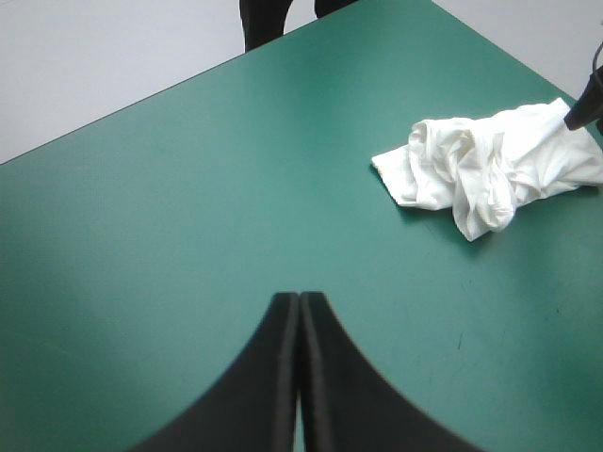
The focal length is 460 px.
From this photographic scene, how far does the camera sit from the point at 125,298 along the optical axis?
51.3 centimetres

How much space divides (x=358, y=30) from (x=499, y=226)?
1.399ft

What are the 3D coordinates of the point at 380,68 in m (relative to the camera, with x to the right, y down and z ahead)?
(0.131, -0.215, 0.744)

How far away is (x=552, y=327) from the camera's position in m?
0.52

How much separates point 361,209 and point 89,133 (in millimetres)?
382

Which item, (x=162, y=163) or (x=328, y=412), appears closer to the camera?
(x=328, y=412)

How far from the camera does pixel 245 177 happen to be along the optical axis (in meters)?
0.61

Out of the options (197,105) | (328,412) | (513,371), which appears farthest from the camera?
(197,105)

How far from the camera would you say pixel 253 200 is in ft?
1.95

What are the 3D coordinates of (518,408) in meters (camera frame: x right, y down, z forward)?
(0.221, 0.206, 0.470)

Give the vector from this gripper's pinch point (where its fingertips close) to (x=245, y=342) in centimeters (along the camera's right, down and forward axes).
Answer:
(-5.7, 11.6, 37.3)

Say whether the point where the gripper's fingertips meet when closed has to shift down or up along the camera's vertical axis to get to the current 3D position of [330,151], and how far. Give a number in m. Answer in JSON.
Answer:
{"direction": "up", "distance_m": 0.103}

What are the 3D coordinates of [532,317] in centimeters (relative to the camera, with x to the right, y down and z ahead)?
(26.2, 12.9, 52.5)

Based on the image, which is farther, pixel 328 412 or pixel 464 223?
pixel 464 223

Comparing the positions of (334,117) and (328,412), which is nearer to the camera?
(328,412)

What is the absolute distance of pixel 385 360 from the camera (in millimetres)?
490

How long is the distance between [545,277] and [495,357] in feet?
0.41

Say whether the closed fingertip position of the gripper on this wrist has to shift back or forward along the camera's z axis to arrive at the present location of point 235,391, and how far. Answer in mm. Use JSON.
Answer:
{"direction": "back", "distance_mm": 46}

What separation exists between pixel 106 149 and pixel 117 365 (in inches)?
11.44

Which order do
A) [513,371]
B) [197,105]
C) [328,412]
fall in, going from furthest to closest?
[197,105], [513,371], [328,412]

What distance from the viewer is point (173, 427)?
0.209 ft

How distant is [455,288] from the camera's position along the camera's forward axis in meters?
0.54

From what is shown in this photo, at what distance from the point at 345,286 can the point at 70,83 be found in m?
1.58

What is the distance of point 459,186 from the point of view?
0.58 metres

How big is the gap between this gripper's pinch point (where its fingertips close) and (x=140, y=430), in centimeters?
40.0

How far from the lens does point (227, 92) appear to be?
2.287ft

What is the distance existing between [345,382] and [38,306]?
0.52 m
